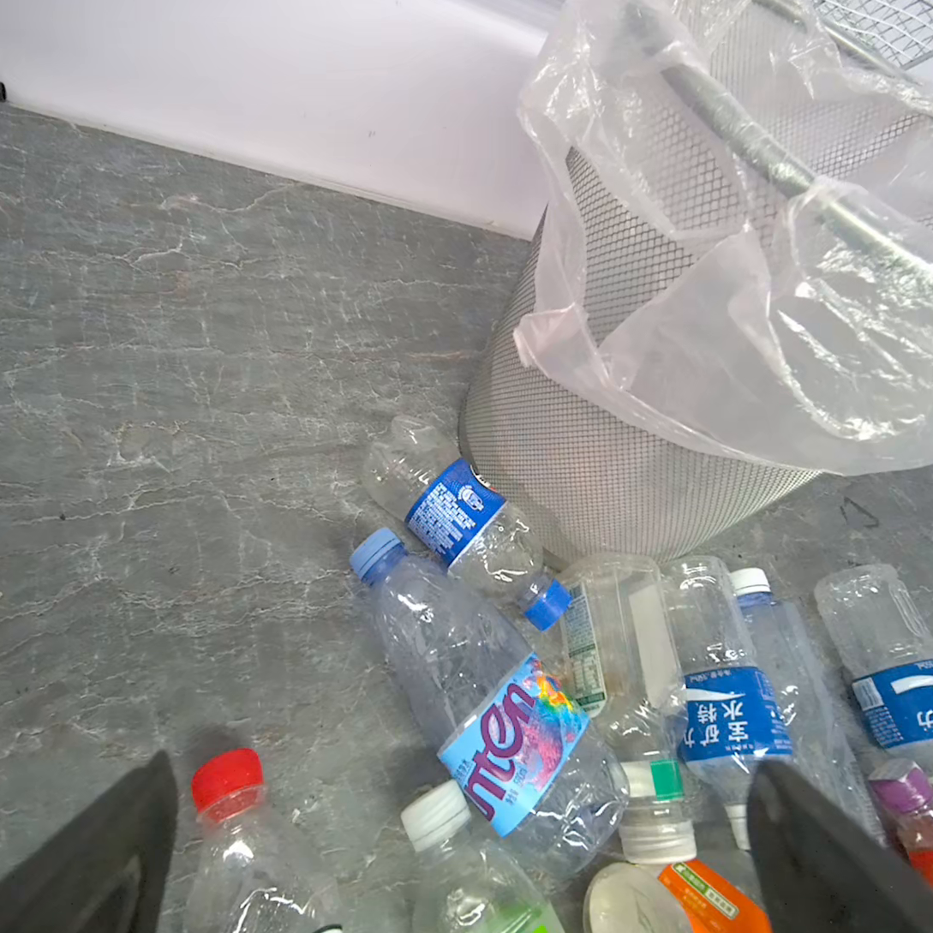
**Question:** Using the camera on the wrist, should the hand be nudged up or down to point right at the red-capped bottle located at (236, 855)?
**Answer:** Down

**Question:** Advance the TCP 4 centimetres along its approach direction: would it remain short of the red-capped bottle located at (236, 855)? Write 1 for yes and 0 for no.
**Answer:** 1

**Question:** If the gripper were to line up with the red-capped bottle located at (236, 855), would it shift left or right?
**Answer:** Left

